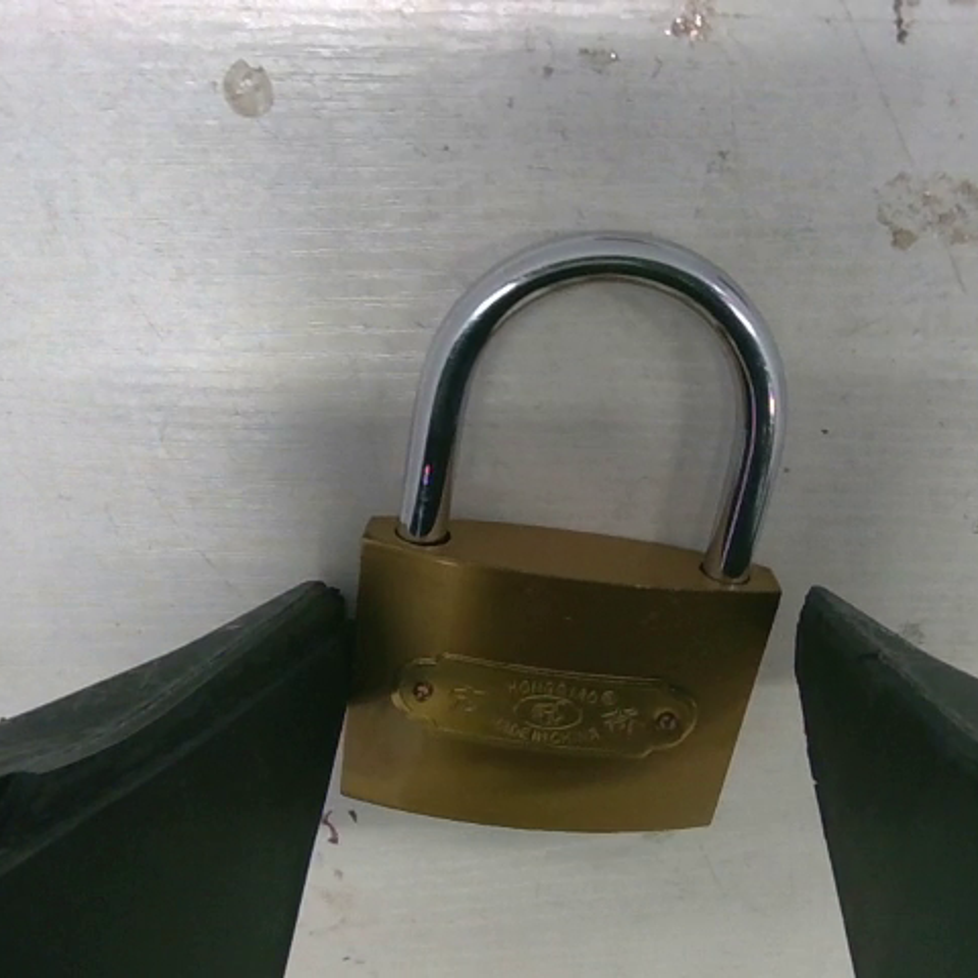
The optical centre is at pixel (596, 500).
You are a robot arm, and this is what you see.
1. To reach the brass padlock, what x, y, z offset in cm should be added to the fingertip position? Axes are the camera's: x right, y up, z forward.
[-0.1, -0.5, -1.2]
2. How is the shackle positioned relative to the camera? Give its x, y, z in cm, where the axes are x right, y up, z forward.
[-0.1, 3.6, 12.9]
